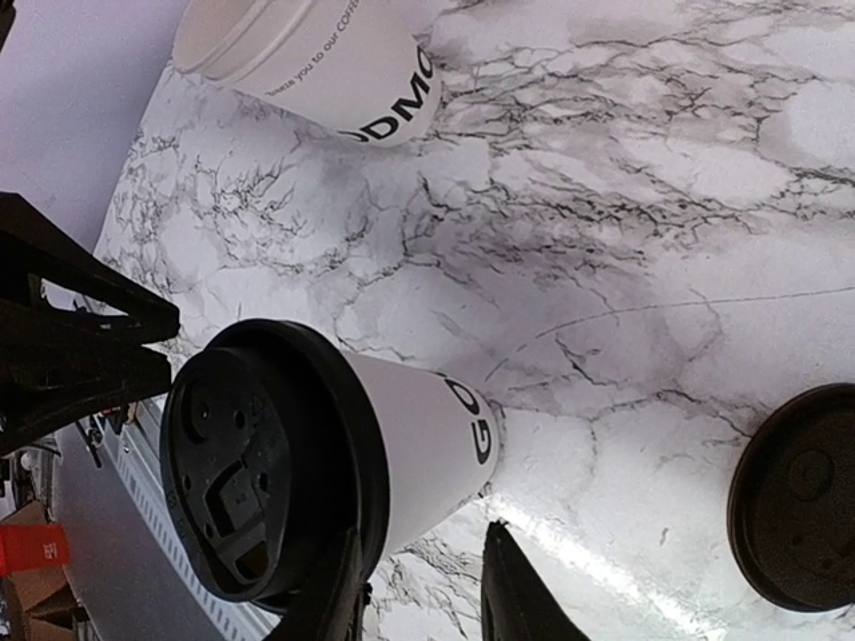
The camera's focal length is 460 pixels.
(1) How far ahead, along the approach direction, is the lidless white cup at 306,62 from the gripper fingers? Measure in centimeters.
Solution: 13.4 centimeters
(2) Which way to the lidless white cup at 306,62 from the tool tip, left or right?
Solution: left
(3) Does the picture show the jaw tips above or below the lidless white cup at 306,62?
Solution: below
